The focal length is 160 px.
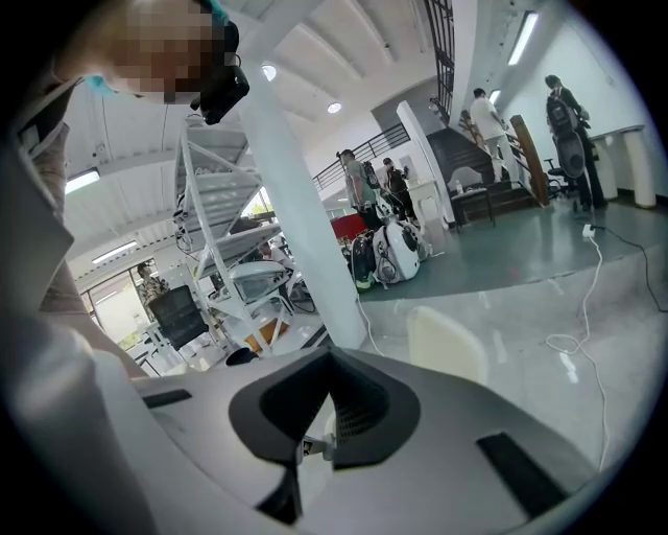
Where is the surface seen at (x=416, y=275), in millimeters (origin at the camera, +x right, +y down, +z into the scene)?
(605, 61, 1046)

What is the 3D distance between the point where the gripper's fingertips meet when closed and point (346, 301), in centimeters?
92.1

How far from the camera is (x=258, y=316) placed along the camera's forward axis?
5.263 ft

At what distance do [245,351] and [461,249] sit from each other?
6.279ft

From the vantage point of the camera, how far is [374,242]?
1080 mm

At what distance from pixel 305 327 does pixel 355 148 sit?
6.210m

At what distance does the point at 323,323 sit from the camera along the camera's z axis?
3.845 ft

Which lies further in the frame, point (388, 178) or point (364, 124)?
point (364, 124)

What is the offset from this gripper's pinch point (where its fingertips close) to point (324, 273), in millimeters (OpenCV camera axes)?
(-42, -14, 826)

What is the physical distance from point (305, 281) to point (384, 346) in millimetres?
658

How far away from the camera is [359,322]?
105.9 centimetres

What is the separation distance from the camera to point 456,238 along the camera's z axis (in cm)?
137.6

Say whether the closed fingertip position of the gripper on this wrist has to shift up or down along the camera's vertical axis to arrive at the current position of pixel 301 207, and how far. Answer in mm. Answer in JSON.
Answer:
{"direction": "up", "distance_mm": 396}

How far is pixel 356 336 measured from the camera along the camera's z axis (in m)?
1.005

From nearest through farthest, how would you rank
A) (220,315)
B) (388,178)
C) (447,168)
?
(220,315) < (447,168) < (388,178)

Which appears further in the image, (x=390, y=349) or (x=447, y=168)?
(x=447, y=168)

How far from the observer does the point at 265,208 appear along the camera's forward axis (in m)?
5.908

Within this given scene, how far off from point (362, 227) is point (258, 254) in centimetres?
179.9

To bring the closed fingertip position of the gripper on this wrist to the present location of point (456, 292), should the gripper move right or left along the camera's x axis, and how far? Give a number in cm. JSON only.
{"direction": "right", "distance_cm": 63.6}

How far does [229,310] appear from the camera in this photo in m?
1.005

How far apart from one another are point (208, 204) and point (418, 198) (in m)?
2.433

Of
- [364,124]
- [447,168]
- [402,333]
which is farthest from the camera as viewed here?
[364,124]

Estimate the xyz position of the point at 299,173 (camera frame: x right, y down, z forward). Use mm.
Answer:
(-206, -577, 887)

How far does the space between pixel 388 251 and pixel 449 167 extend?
6.356ft

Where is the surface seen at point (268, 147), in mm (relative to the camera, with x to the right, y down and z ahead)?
(-382, -717, 781)

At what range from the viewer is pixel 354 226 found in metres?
2.636

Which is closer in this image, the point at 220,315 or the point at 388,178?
the point at 220,315
